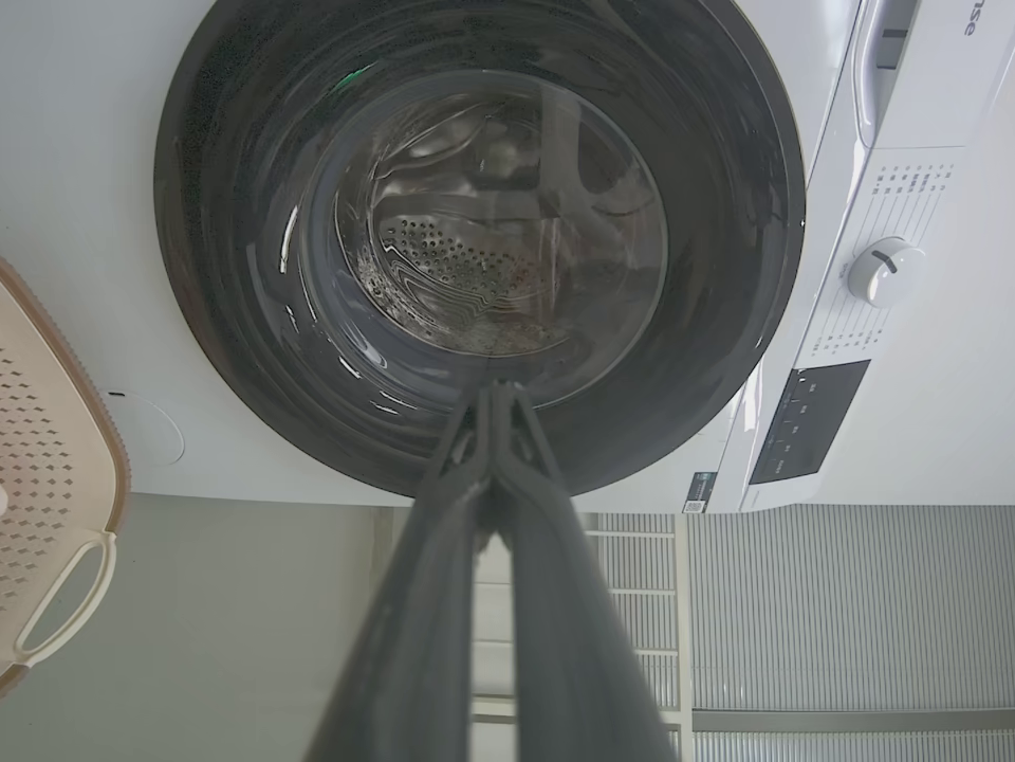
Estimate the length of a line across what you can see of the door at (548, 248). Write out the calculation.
Physical size ≈ 48.9 cm
Edge pixels: (161, 248), (798, 248)
Apparent size = 798 − 161 = 637 px
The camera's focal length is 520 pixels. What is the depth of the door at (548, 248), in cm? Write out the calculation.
Depth = focal length × physical size / apparent size = 520 × 48.9 / 637 = 39.9 cm
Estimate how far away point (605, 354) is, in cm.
48.5
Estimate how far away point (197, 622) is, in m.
0.83
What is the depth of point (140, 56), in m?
0.36
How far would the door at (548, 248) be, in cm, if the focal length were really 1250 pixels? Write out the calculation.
Depth = focal length × physical size / apparent size = 1250 × 48.9 / 637 = 96.0 cm
